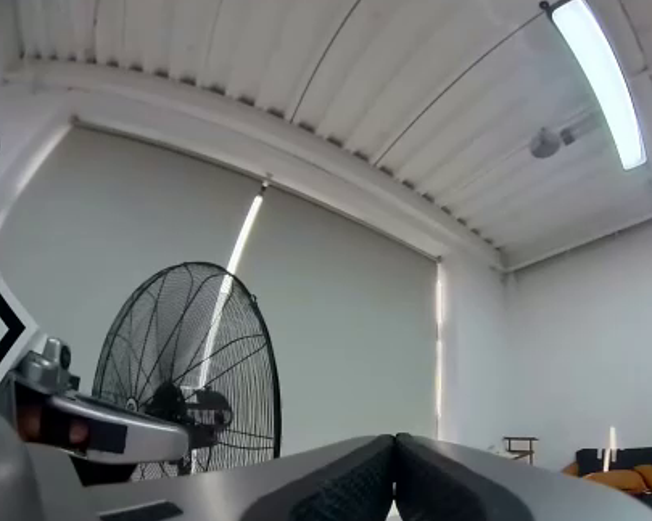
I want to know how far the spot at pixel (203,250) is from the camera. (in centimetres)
171.0

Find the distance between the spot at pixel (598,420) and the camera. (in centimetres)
105.6

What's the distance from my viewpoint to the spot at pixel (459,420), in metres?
1.561

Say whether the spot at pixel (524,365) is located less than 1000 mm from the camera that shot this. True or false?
false

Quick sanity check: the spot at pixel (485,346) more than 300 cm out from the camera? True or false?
false

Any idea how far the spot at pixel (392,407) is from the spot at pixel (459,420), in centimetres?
64.0

